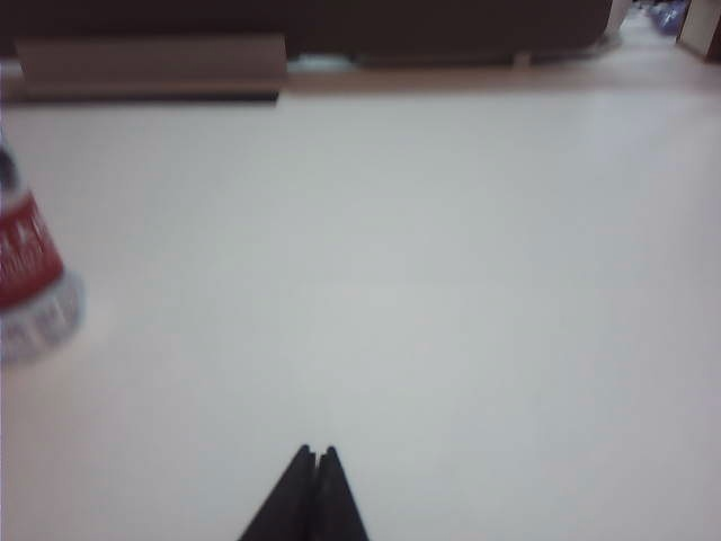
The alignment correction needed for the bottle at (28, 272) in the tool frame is 0.172 m left and 0.061 m down.
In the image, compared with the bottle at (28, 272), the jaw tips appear lower.
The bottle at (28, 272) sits 0.245 m from the gripper's fingertips.
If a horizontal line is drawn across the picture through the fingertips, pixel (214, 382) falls above it.
